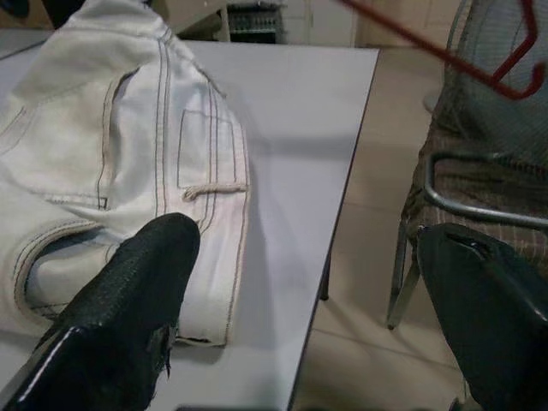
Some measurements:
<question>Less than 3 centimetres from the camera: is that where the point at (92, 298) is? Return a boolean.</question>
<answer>False</answer>
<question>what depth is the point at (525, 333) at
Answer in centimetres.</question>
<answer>6.1</answer>
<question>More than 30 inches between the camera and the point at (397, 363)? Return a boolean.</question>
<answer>True</answer>
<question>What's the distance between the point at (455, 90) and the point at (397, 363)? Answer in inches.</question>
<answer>27.0</answer>
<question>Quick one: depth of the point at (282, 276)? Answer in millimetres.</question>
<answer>255</answer>
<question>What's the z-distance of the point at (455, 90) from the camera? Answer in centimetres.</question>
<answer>76.0</answer>
